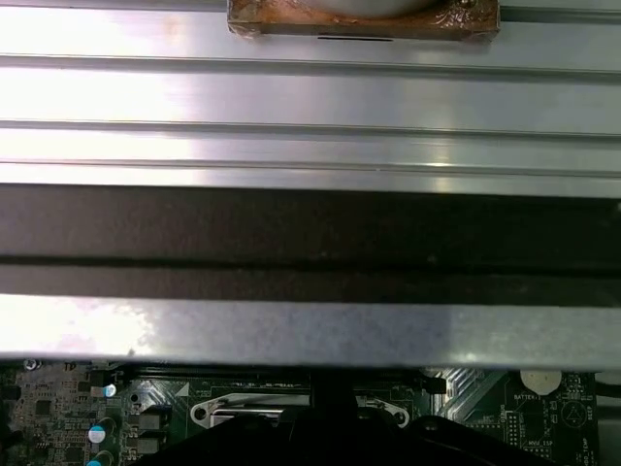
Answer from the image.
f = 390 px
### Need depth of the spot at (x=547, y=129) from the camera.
approx. 22.9 centimeters

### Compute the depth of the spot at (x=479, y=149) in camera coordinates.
approx. 22.9 centimeters

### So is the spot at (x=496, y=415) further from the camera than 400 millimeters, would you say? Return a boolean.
false

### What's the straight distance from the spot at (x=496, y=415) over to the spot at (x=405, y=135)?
approx. 15.6 centimeters

